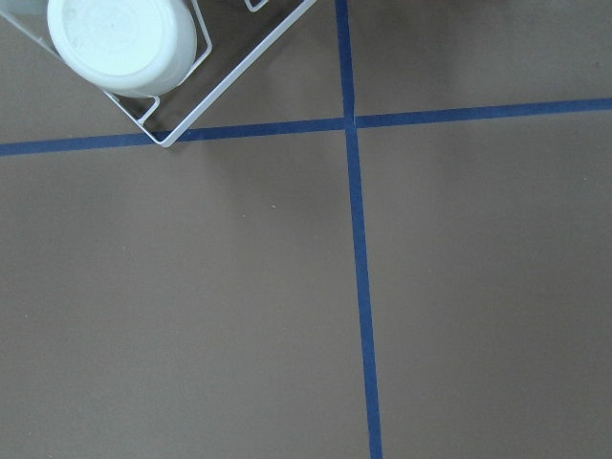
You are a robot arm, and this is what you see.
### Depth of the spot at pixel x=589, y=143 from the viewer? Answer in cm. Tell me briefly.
Approximately 36.0 cm.

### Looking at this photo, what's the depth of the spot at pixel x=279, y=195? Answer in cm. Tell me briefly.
Somewhere near 36.2 cm.

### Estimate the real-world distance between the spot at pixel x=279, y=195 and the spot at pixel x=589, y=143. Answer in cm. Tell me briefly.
Somewhere around 25.5 cm.

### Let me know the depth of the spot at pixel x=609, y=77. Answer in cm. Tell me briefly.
Roughly 36.0 cm.

